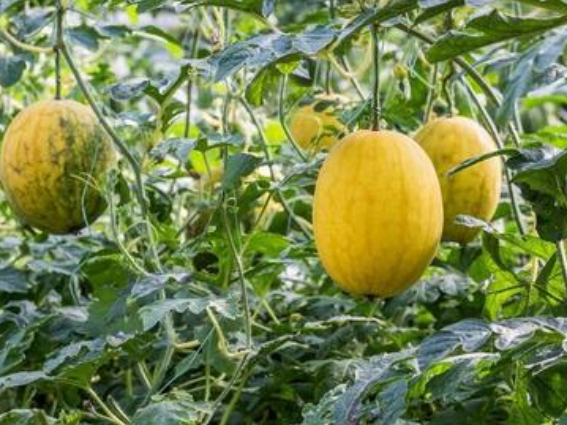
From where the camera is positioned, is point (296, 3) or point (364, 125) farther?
point (296, 3)

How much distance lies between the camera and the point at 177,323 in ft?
7.55

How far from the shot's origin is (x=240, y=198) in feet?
6.65

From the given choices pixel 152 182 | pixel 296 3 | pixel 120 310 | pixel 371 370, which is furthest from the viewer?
pixel 296 3

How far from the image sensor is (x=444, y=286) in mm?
2204

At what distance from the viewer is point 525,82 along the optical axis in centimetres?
125

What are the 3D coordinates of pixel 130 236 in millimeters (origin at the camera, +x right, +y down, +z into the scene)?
(-258, 40, 2379)

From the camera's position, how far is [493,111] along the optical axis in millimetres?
2421

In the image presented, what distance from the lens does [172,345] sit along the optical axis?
6.54 ft

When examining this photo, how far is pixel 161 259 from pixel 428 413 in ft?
1.61

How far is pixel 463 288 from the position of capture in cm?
223

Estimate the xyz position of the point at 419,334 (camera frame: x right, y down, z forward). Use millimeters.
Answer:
(200, 180, 2116)

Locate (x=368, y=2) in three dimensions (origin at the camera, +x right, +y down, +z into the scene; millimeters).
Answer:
(110, -270, 1828)

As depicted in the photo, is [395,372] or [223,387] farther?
[223,387]

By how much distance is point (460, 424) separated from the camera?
1.89 meters

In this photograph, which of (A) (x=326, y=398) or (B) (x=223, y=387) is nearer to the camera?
(A) (x=326, y=398)

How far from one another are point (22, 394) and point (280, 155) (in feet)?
2.02

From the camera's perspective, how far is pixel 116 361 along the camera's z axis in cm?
237

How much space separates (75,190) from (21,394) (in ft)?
1.19

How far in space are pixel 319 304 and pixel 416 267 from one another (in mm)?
573

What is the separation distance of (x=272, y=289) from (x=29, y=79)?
2.50ft

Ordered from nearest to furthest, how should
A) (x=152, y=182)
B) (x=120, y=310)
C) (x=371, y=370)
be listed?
(x=371, y=370)
(x=120, y=310)
(x=152, y=182)

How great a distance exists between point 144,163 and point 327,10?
688 millimetres
